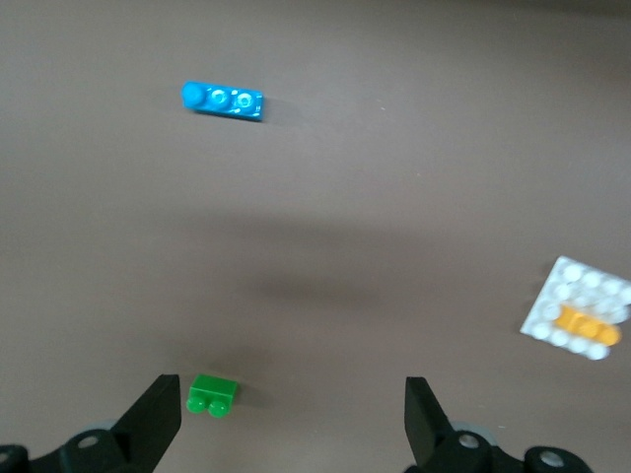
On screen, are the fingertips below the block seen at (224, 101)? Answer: Yes.
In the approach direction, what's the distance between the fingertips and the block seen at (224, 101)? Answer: 32 cm.
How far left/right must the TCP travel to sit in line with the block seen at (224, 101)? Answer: 11 cm to the left.
